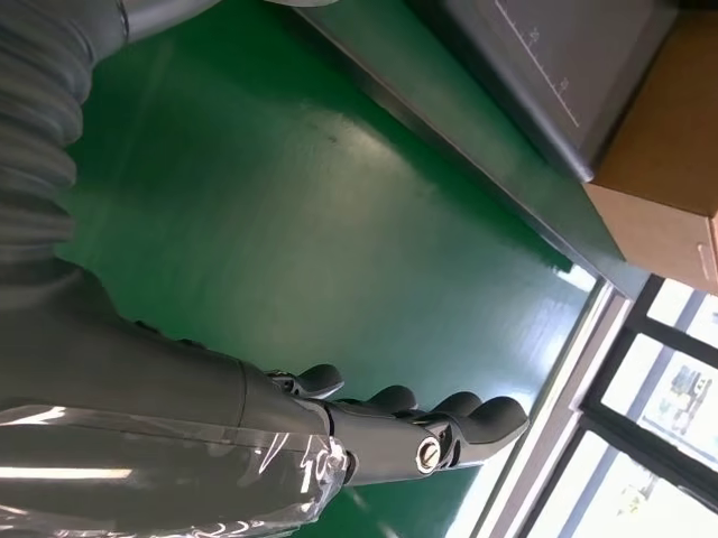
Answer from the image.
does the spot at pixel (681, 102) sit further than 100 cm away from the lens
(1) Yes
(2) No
2
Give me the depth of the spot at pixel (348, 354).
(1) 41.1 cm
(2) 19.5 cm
1
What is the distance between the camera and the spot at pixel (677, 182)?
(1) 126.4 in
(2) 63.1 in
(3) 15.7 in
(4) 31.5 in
3
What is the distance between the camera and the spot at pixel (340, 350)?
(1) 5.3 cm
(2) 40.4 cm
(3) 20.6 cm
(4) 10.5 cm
2
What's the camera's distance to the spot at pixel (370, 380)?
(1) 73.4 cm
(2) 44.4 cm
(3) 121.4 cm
2
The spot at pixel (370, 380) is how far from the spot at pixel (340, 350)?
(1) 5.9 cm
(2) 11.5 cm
1
